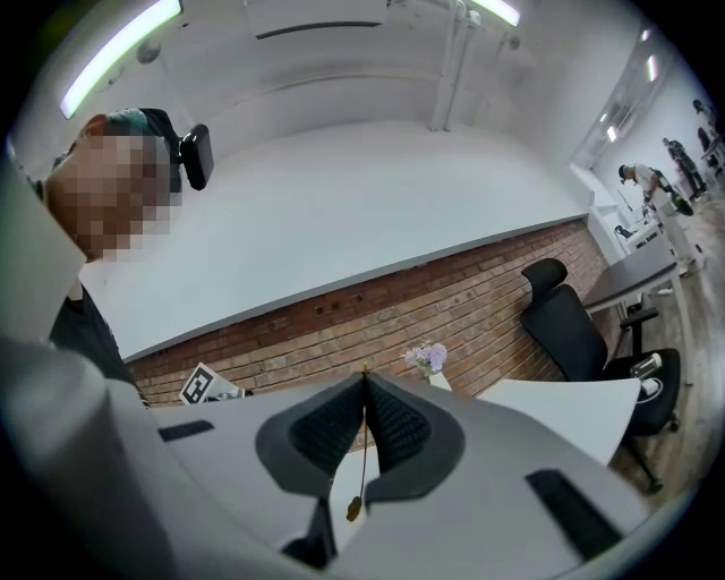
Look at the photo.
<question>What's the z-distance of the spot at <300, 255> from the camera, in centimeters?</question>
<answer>Roughly 73.6 centimeters.</answer>
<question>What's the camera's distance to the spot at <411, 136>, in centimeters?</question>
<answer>Roughly 123.4 centimeters.</answer>
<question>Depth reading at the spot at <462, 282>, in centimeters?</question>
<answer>Roughly 83.8 centimeters.</answer>
